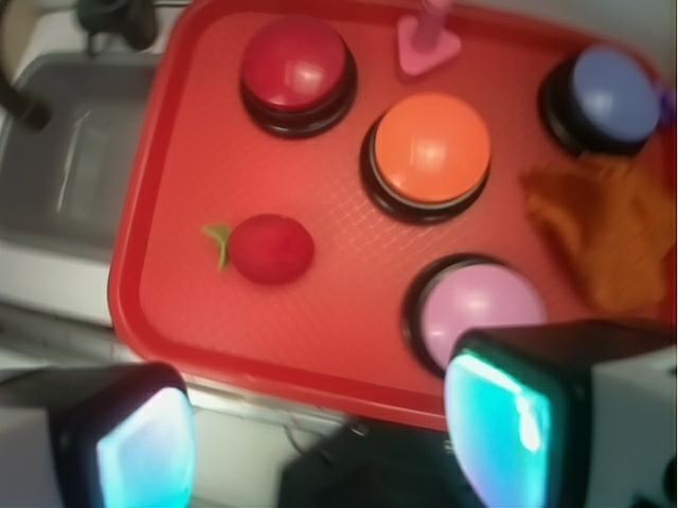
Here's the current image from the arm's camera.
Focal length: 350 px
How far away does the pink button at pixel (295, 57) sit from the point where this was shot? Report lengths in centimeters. approximately 23.0 cm
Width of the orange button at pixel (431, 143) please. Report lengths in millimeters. approximately 72 mm
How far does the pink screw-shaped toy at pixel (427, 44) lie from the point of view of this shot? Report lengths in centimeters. approximately 23.5 cm
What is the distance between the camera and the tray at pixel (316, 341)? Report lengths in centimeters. approximately 24.4 cm
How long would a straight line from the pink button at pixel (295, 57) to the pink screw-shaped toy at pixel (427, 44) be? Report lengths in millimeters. approximately 92 mm
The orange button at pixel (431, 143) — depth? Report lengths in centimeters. approximately 21.5 cm
